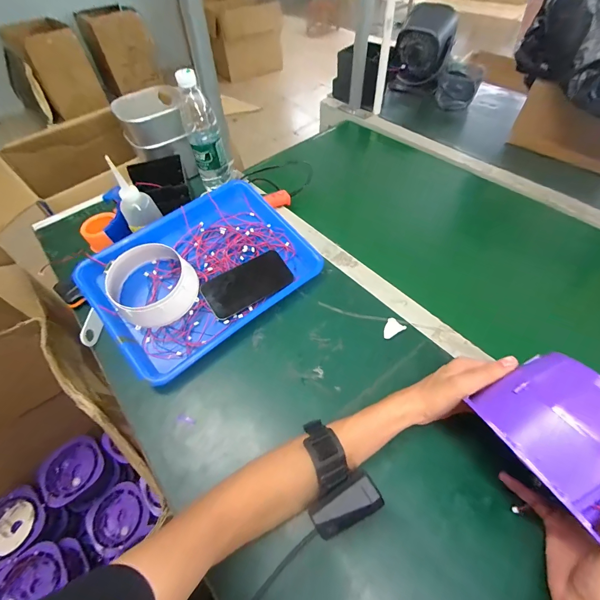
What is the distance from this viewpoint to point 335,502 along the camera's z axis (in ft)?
1.00

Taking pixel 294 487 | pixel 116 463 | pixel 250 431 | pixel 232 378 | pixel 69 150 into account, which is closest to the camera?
pixel 294 487

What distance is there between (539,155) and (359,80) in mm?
479

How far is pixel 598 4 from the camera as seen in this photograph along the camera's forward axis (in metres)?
0.51

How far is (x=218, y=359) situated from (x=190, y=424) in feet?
0.31

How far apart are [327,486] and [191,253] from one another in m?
0.41

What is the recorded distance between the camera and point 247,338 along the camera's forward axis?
0.49m

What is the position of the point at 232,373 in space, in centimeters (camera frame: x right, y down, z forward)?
(-9.7, 10.5, 44.8)

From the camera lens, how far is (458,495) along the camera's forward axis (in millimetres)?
349

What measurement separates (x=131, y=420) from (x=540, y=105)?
991 mm

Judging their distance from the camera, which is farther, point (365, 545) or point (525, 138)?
point (525, 138)

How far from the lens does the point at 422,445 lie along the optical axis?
1.256 ft

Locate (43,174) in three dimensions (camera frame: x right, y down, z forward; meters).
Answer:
(-0.869, -0.427, 1.062)

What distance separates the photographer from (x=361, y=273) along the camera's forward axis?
1.807 feet

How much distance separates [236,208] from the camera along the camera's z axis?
0.59m

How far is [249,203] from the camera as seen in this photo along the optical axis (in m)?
0.59

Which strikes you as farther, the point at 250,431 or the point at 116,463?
the point at 116,463

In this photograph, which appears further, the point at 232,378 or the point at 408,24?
the point at 408,24

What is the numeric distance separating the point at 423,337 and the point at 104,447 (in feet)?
2.71

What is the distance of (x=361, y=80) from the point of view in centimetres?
83.0

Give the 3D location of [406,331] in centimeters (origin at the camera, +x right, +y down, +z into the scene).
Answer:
(16.2, 4.8, 47.5)

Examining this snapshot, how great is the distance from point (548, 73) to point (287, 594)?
3.115 ft

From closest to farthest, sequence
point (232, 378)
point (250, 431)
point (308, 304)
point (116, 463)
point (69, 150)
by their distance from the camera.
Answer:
1. point (250, 431)
2. point (232, 378)
3. point (308, 304)
4. point (116, 463)
5. point (69, 150)
